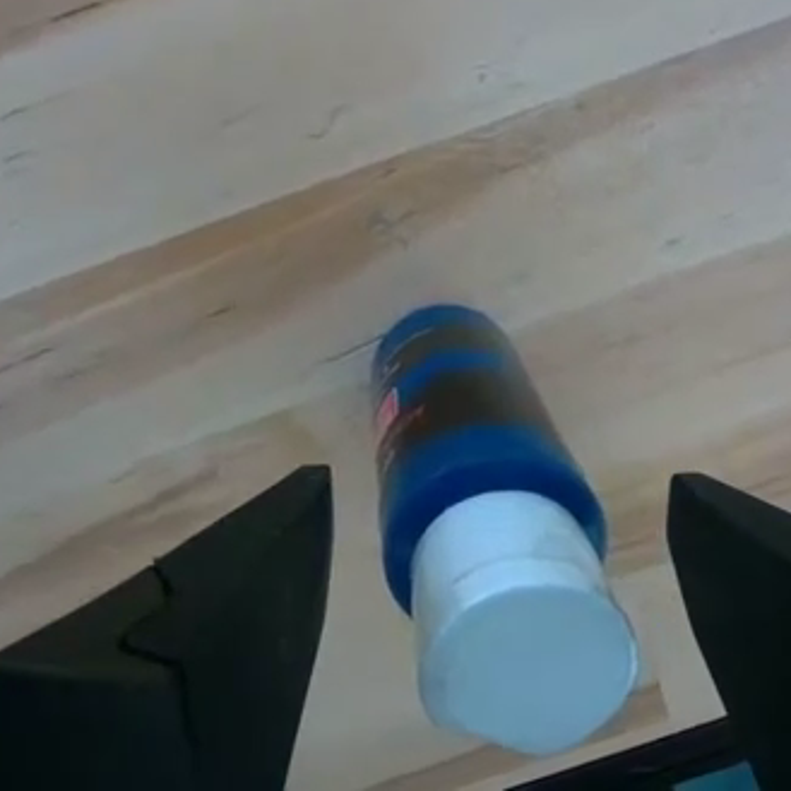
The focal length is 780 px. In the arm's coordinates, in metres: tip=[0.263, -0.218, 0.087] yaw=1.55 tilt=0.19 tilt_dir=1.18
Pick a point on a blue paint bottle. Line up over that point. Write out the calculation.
Blue paint bottle: at (474, 441)
Where the gripper would land: (504, 500)
Error right in the image ≈ -0.002 m
Error up in the image ≈ 0.005 m
Image right, in the arm's axes = (cos(yaw), sin(yaw)) = (cos(1.55), sin(1.55)) = (0.021, 1.000)
Image up, in the arm's axes = (-sin(yaw), cos(yaw)) = (-1.000, 0.021)
Move = error right × image right + error up × image up = -0.002 × (0.021, 1.000) + 0.005 × (-1.000, 0.021) = (-0.005, -0.002) m
Goal = tip + move = (0.263, -0.218) + (-0.005, -0.002) = (0.258, -0.220) m
Distance to move = √((-0.005)² + (-0.002)²) = 0.005 m
Lined up to begin with (within 0.02 m)? 0.005 < 0.02, so yes
